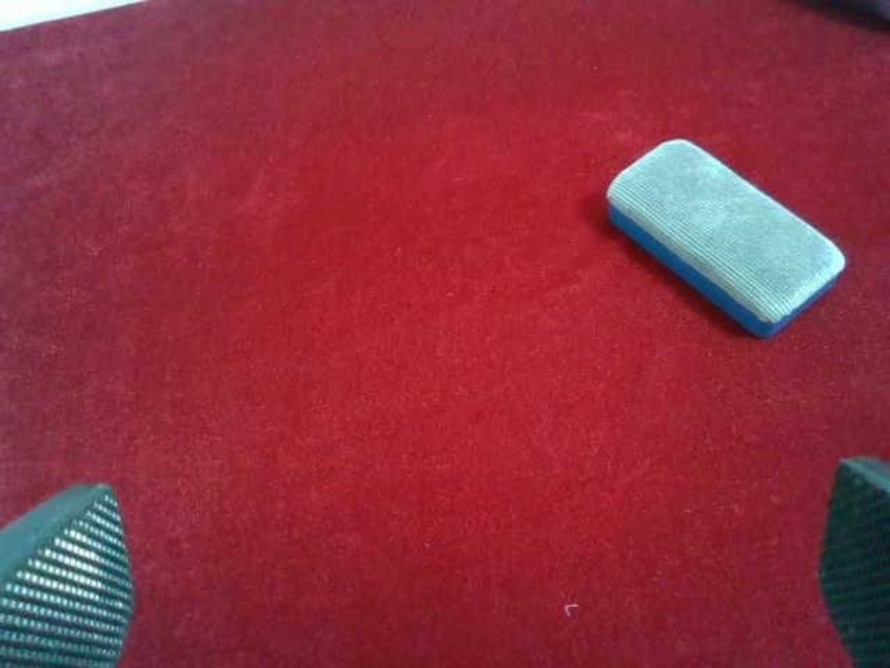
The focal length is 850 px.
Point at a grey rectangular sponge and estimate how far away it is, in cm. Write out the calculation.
Pixel: (723, 237)
Edge pixels: (632, 165), (811, 302)
Size in pixels = √((811 - 632)² + (302 - 165)²) = 225 px
True size ≈ 11.3 cm
Depth = focal length × true size / size in pixels = 850 × 11.3 / 225 = 42.7 cm
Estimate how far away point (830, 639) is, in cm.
33.3
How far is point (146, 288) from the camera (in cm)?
45.9
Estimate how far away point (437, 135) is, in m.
0.502
